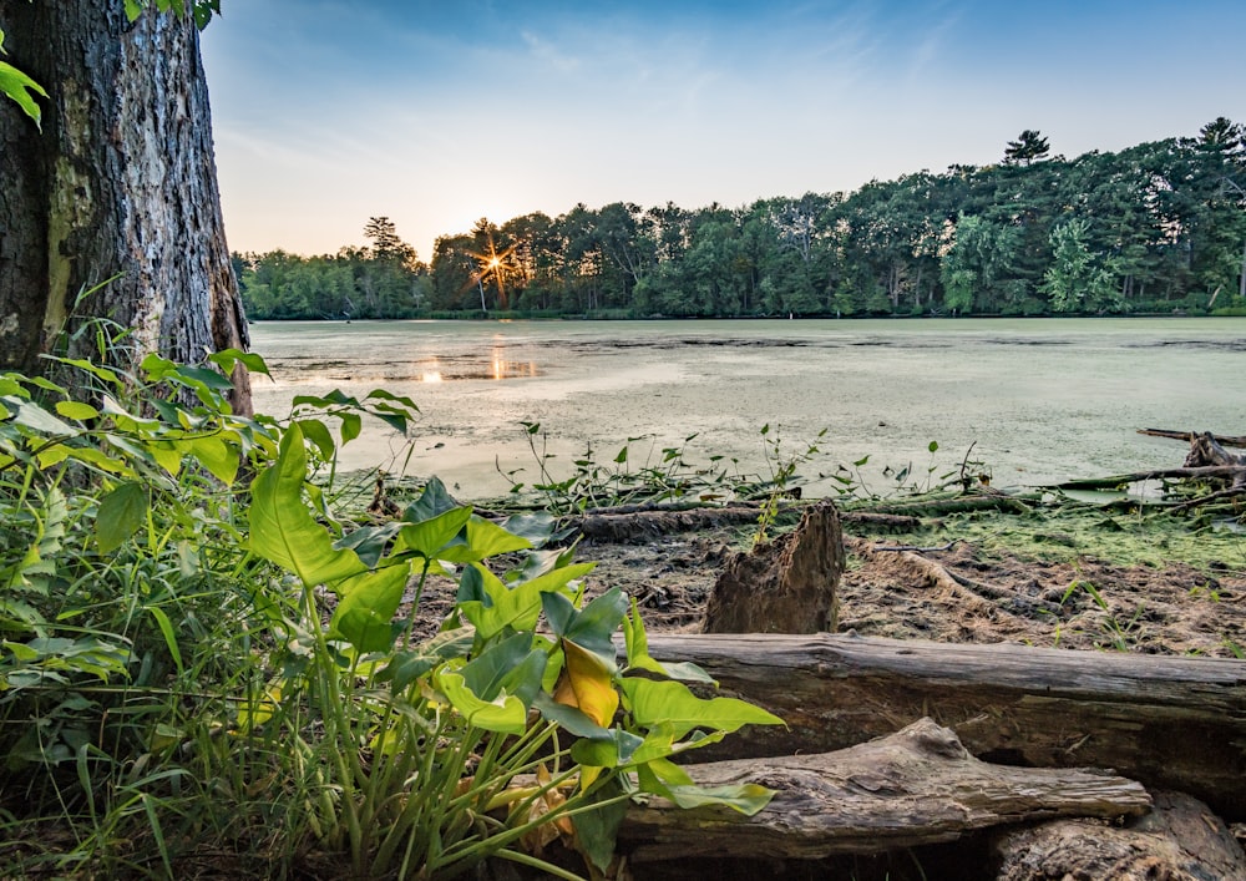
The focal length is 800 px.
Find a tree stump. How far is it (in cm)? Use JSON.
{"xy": [783, 581], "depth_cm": 170.6}
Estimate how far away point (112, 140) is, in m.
1.72
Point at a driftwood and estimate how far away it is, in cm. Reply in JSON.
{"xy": [870, 801], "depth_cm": 110.2}
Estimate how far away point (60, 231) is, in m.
1.65
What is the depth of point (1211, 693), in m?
1.25
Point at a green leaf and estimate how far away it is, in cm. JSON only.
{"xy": [688, 709], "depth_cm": 94.5}
